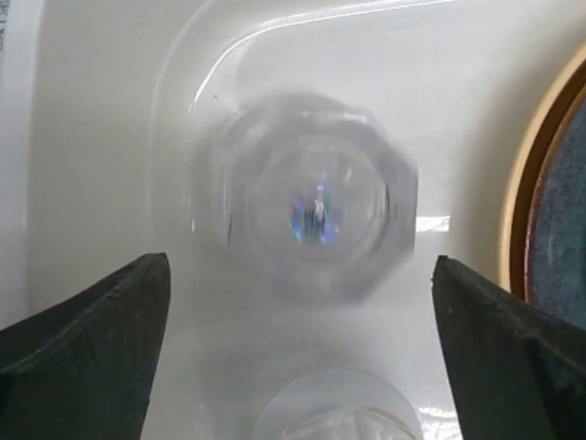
Question: From where the camera stands, is the point at (466,373) or the point at (429,348) closer?
Answer: the point at (466,373)

Question: From where the camera stands, is the point at (583,392) or the point at (214,59) closer?
Answer: the point at (583,392)

Question: From where the camera stands, is the point at (93,342) or the point at (374,364) closer?
Answer: the point at (93,342)

